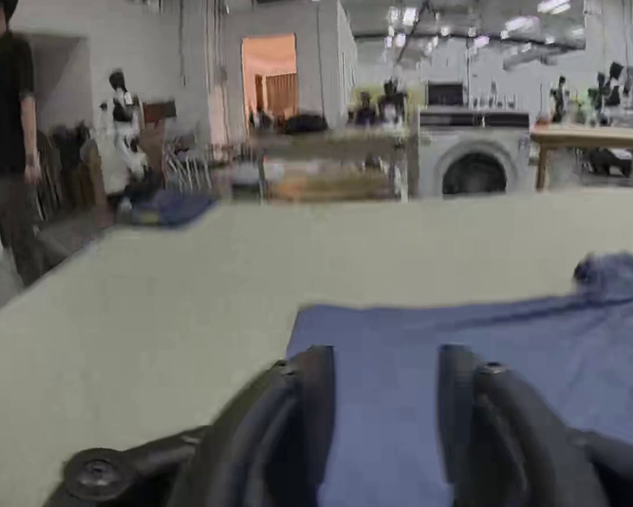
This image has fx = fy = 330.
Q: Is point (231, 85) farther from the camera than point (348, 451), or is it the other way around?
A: Point (231, 85)
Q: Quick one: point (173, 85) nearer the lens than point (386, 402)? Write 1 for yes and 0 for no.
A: 0
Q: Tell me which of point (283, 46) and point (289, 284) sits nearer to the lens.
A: Point (289, 284)
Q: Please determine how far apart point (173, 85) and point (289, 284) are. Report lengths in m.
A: 6.33 meters
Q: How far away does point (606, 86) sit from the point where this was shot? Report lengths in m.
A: 2.72 meters
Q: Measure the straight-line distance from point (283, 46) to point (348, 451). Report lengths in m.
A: 6.83 meters
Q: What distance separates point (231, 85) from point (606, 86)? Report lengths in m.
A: 6.59 meters
